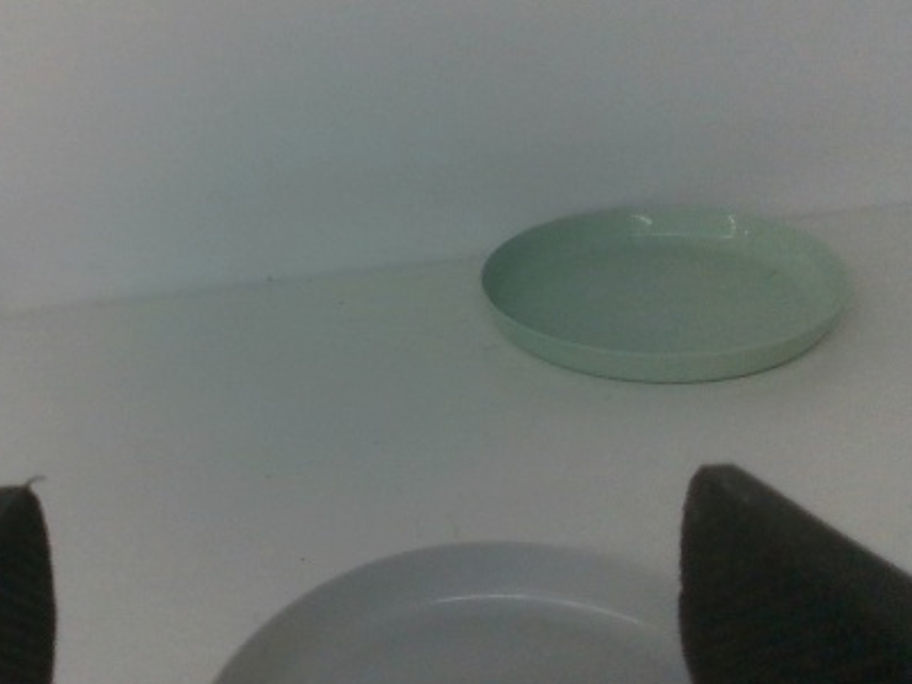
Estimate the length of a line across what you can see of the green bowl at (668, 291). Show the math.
Actual size ~ 19.0 cm
Edge pixels: (485, 296), (851, 296)
Size in pixels = 851 - 485 = 366 px
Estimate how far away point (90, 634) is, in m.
0.40
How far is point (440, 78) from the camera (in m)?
0.62
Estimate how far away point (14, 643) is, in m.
0.11
